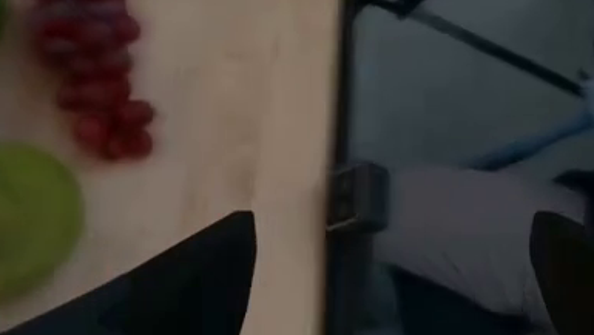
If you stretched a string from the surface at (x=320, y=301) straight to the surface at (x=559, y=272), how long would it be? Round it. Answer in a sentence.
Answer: A straight line from the surface at (x=320, y=301) to the surface at (x=559, y=272) would be 28 cm long.
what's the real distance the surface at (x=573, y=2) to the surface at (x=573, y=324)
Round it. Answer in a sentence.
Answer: A straight line from the surface at (x=573, y=2) to the surface at (x=573, y=324) would be 247 cm long.
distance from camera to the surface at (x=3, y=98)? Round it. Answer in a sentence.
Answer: Measured from the camera, the surface at (x=3, y=98) is 32 cm away.
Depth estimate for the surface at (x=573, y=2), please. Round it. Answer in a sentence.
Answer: Looking through the camera, the surface at (x=573, y=2) is about 210 cm away.
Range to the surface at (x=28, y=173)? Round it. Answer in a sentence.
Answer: The range from the camera to the surface at (x=28, y=173) is 25 cm.
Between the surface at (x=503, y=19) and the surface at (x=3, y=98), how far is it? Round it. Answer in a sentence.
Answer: Measured in 3D, the distance from the surface at (x=3, y=98) to the surface at (x=503, y=19) is 187 cm.
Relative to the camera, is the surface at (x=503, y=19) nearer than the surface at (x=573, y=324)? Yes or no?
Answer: no
